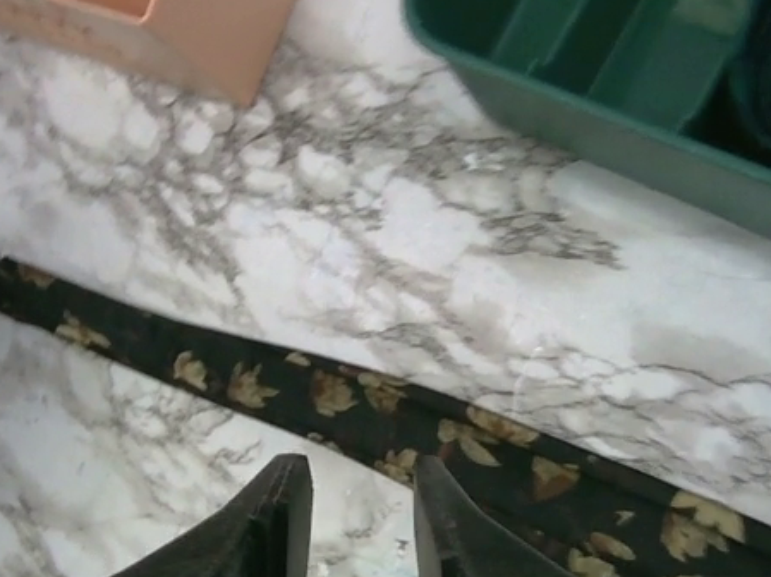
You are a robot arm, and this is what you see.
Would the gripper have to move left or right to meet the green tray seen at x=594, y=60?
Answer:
Right.
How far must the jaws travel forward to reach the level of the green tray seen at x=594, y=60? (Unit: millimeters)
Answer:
220 mm.
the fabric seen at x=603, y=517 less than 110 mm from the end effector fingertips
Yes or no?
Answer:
No.
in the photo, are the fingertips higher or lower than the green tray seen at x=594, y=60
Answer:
Lower.
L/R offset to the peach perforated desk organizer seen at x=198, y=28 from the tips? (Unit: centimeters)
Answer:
Left 8.6 cm.
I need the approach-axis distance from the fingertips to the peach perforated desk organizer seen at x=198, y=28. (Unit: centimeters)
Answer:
26.9 cm.
